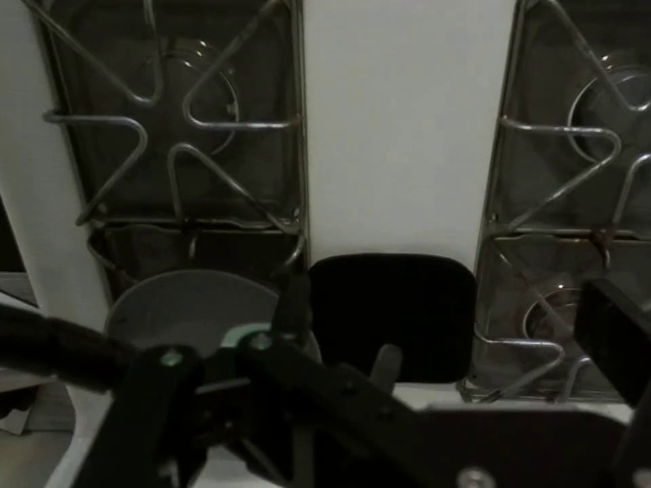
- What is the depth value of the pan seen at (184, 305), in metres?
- approx. 0.499 m
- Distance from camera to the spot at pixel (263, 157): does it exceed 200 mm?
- yep
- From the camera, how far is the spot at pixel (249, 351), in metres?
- approx. 0.111 m
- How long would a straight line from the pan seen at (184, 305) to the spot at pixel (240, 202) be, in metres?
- approx. 0.119 m
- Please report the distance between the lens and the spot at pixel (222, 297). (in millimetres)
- approx. 490 mm
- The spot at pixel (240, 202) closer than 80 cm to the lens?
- yep
